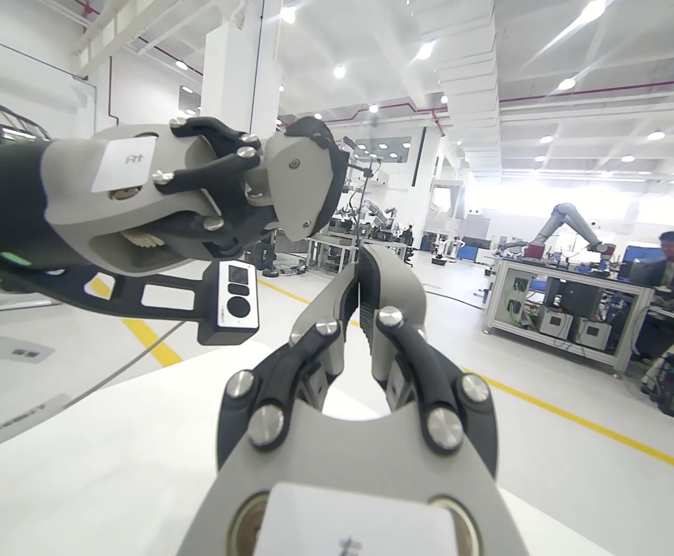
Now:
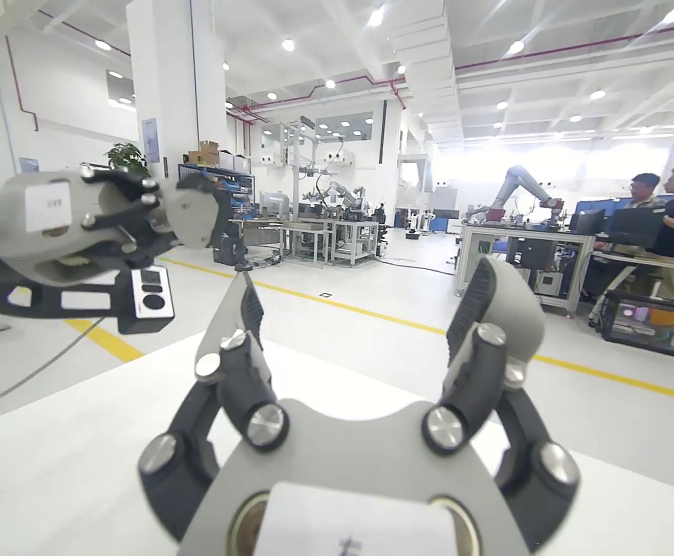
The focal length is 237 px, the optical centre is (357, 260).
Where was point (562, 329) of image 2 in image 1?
[607, 391]
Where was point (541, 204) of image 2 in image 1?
[589, 247]
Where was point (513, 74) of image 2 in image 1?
[561, 110]
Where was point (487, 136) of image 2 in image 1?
[527, 169]
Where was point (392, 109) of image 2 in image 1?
[430, 135]
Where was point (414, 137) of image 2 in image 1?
[449, 163]
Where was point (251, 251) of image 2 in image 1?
[279, 258]
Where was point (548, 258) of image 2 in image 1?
[593, 305]
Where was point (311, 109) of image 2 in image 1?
[353, 130]
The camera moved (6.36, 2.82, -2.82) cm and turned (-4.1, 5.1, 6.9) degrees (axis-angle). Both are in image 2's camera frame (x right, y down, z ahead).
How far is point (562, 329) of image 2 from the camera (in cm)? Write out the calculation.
Match in image 1: (607, 391)
Lens distortion: small
Corrected for the turn = (607, 391) rotated by (4.1, -5.1, -6.9) degrees = (571, 334)
Disparity in x = 571 − 562 = 9 px, too small to triangulate
Depth by eye ≈ 230.3 cm
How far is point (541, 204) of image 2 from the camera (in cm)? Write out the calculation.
Match in image 1: (589, 247)
Lens distortion: small
Corrected for the turn = (589, 247) rotated by (4.1, -5.1, -6.9) degrees = (549, 207)
Disparity in x = 549 − 541 = 8 px, too small to triangulate
Depth by eye ≈ 292.5 cm
